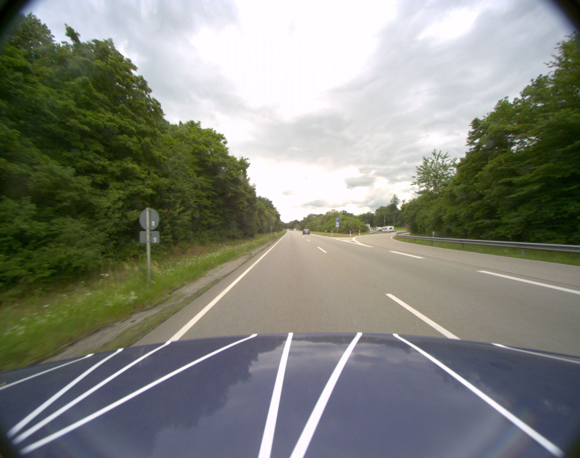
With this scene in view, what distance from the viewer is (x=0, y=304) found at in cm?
516

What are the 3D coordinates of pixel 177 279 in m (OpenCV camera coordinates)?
(-3.82, 1.63, 6.85)

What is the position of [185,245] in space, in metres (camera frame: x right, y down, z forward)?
(-7.31, 0.96, 14.12)

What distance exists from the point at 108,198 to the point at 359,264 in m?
11.0

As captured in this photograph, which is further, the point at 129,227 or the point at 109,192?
the point at 129,227

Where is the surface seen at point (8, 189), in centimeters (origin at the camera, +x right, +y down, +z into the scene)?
(-896, -133, 647)

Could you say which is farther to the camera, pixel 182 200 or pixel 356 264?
pixel 182 200

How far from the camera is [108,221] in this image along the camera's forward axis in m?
9.38

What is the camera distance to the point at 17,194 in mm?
6779

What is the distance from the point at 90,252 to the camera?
23.9ft

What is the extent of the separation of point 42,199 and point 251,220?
21.4m

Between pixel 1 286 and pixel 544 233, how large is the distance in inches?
937

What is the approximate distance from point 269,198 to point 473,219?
5524 centimetres

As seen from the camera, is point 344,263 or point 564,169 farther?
point 564,169

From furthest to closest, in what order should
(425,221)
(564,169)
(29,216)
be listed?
(425,221), (564,169), (29,216)

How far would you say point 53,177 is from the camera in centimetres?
668

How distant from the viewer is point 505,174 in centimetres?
1349

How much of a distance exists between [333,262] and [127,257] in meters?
9.98

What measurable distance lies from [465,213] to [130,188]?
76.9 ft

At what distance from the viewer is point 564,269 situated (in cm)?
780

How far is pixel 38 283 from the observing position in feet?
18.9

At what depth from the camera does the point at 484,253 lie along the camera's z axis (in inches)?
481

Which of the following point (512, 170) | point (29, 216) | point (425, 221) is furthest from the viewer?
point (425, 221)
